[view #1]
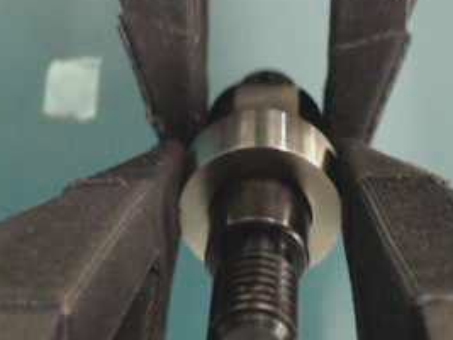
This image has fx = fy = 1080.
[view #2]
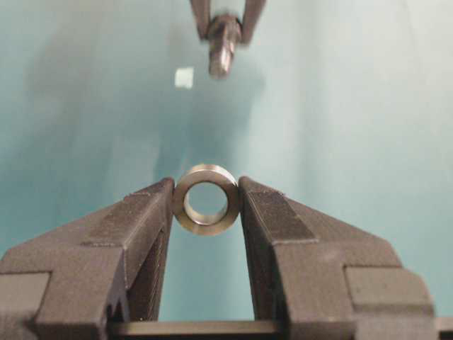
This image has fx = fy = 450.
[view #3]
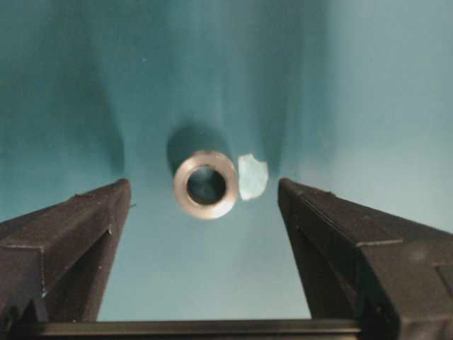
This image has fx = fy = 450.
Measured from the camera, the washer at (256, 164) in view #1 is 15 cm away.
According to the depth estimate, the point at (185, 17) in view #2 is 28 cm from the camera.
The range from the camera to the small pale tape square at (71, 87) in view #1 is 21 cm.
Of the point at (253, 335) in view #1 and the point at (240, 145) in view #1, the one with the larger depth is the point at (240, 145) in view #1.
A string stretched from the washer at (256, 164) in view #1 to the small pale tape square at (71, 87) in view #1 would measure 7 cm.
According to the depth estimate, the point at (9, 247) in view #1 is 10 cm from the camera.
